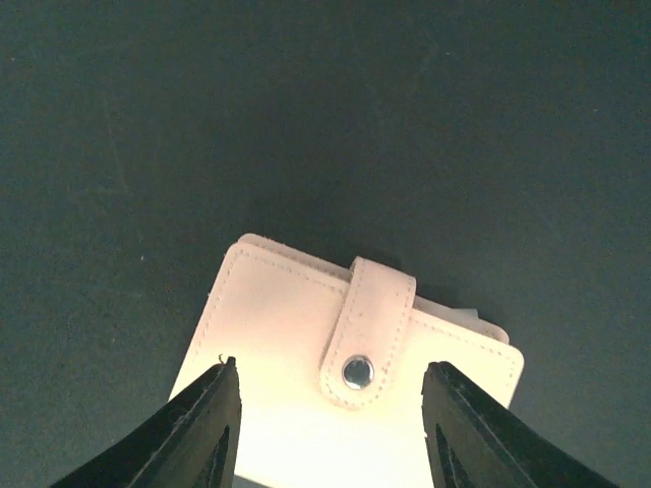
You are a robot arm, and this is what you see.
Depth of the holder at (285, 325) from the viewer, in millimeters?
Close to 131 millimeters.
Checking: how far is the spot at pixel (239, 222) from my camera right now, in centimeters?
Estimated at 15 centimeters.
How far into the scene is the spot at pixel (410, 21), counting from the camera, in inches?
Somewhere near 6 inches.
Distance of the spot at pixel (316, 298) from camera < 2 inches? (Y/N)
N
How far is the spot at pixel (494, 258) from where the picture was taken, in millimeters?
The spot at pixel (494, 258) sits about 148 millimeters away.
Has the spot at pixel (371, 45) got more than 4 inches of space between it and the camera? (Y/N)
Y
